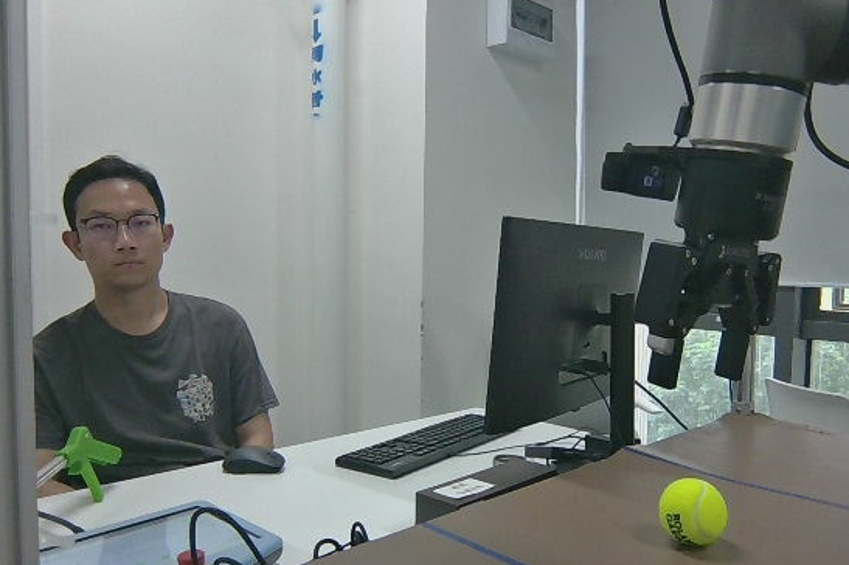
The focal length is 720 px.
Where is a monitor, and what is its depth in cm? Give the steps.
Position in the image: (565, 286)
Opposite edges: (559, 414), (576, 226)
Apparent span = sqrt((576 - 559)^2 + (414 - 226)^2) = 189 px
Real span ≈ 31.2 cm
Depth = focal length * real span / apparent span = 720 * 31.2 / 189 = 118.9 cm
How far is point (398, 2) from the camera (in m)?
2.417
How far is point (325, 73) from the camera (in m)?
2.519
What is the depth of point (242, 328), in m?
1.602
